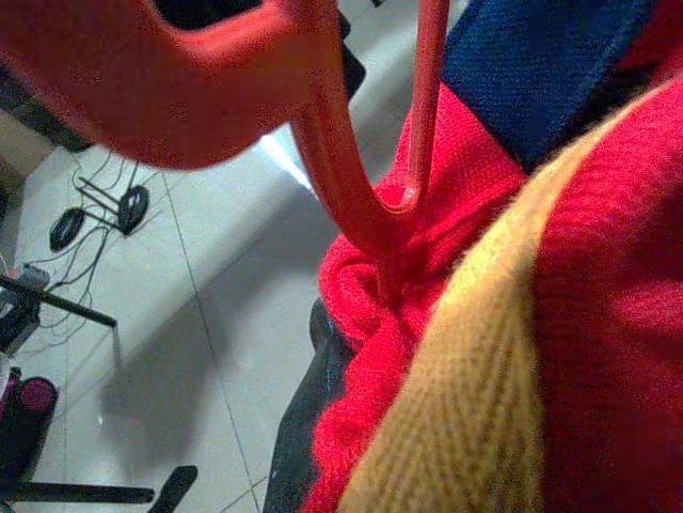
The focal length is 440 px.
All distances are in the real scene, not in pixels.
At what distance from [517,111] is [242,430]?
3.024 feet

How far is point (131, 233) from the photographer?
139.8 centimetres

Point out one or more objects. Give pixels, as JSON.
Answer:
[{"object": "red hanger", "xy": [352, 182]}]

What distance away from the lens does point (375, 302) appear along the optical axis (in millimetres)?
79

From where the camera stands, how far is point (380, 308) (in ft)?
0.256

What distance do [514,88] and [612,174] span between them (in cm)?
3.5

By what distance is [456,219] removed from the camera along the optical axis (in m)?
0.083

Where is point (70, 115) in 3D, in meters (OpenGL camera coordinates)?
(-0.028, 0.014, -0.044)

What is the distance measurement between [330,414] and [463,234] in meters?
0.040

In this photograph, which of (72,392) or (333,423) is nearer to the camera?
(333,423)

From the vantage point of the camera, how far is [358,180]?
6.4cm

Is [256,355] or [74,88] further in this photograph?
[256,355]

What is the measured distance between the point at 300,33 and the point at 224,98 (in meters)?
0.014

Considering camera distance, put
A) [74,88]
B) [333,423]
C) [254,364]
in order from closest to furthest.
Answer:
1. [74,88]
2. [333,423]
3. [254,364]

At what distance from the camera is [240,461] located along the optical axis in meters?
0.859

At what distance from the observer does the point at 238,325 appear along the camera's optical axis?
100.2 cm

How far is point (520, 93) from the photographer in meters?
0.081

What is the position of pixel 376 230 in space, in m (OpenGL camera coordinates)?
(0.005, 0.004, -0.069)
